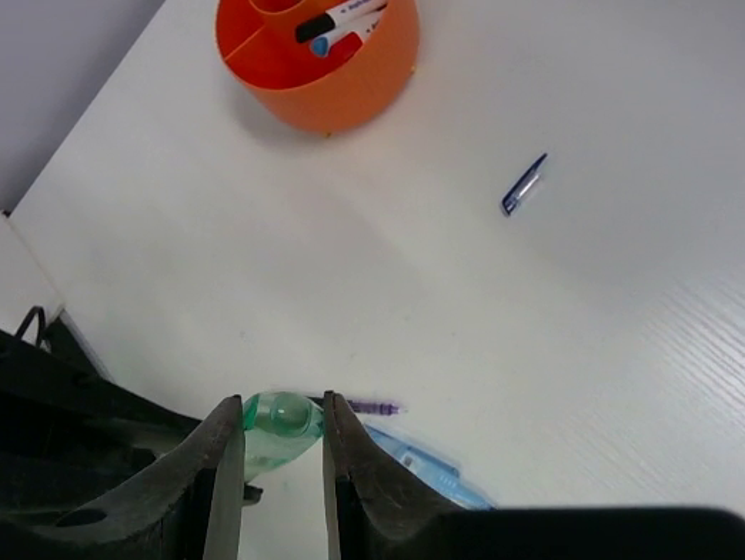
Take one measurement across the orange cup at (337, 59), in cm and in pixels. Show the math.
True size: about 14.6 cm
Edge pixels: (223, 59), (414, 59)
Apparent size = 414 - 223 = 191 px
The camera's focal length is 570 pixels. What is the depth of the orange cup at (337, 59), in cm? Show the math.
Depth = focal length * true size / apparent size = 570 * 14.6 / 191 = 43.6 cm
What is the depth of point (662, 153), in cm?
37.9
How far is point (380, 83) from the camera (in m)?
0.42
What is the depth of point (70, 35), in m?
0.59
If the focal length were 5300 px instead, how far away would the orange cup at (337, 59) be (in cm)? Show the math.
Depth = focal length * true size / apparent size = 5300 * 14.6 / 191 = 405.1 cm
